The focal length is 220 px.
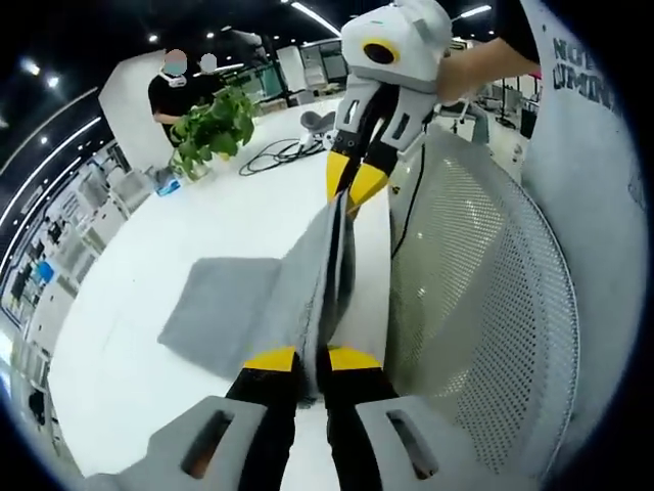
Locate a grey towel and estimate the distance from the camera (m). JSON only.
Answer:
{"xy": [245, 302], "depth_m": 0.302}

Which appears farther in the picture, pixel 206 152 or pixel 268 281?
pixel 206 152

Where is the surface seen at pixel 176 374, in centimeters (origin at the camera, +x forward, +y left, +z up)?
(23.2, 21.8, -19.1)

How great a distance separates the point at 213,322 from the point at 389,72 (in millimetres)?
370

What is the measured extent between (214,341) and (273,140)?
841mm

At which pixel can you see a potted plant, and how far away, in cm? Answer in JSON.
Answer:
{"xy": [209, 123], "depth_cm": 55.4}

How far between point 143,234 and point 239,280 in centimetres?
57.5

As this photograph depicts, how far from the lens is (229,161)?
807 millimetres

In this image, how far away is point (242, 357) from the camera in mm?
240

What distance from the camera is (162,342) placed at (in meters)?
0.28

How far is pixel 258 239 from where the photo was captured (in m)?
0.40

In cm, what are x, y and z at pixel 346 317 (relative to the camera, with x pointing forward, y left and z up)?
(25.9, -3.3, -8.5)

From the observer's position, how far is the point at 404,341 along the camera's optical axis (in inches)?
8.67

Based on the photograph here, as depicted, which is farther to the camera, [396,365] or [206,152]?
[206,152]

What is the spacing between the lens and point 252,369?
0.262 ft

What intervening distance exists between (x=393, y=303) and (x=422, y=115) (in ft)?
0.73

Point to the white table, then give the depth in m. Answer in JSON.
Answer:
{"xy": [153, 266], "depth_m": 0.433}

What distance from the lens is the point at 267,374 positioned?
77mm

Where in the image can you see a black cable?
[271,159]

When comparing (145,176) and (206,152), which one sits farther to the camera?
(145,176)

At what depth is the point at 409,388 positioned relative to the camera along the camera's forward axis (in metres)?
0.17

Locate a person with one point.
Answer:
(174, 86)
